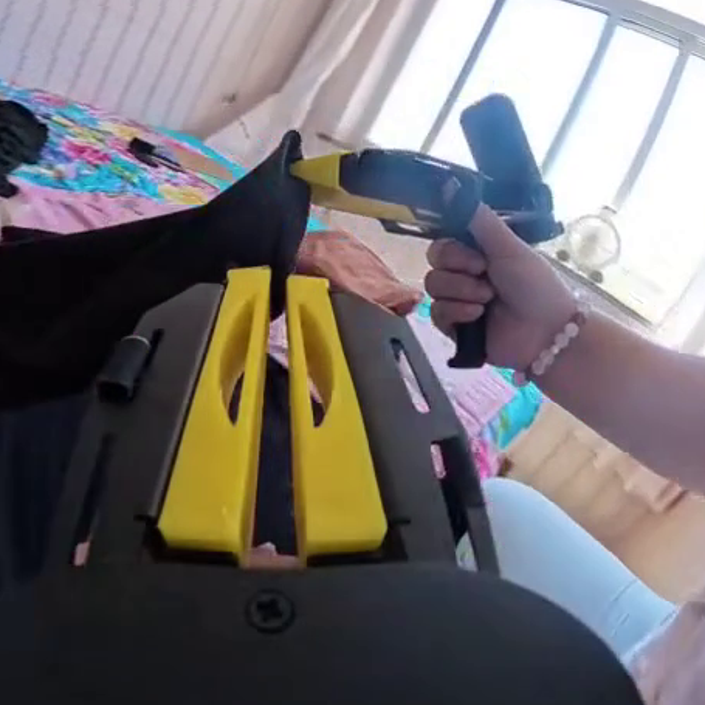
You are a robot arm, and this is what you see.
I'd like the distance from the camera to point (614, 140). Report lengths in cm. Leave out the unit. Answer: 165.5
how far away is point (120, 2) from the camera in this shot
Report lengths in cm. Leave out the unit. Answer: 130.5
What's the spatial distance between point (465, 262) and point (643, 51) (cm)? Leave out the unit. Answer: 224.9
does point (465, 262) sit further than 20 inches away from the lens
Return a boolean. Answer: false
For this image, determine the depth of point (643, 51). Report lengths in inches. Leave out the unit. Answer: 59.0
